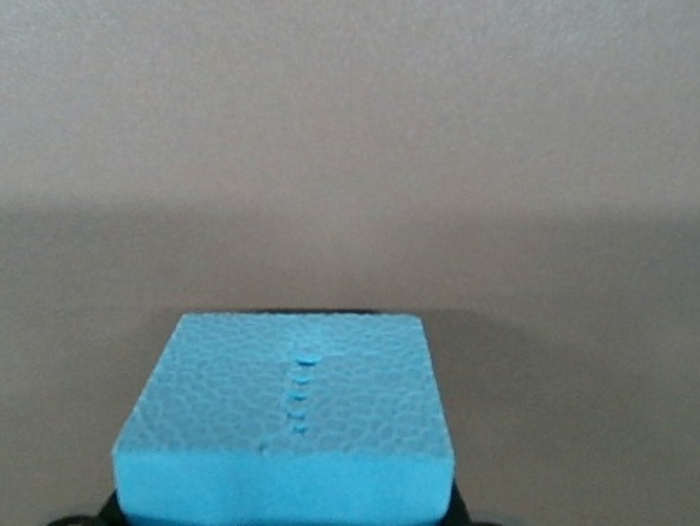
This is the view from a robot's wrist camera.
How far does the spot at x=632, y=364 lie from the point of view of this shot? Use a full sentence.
The estimated depth of the spot at x=632, y=364 from the camera is 20.0 centimeters.

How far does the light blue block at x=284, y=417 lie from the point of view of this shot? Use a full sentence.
The estimated depth of the light blue block at x=284, y=417 from the camera is 12.1 centimeters.

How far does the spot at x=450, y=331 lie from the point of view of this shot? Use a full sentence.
The estimated depth of the spot at x=450, y=331 from the camera is 19.5 centimeters.

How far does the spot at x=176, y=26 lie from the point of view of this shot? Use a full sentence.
The estimated depth of the spot at x=176, y=26 from the camera is 17.2 centimeters.

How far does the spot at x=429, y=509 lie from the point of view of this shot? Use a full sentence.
The estimated depth of the spot at x=429, y=509 from the camera is 11.6 centimeters.

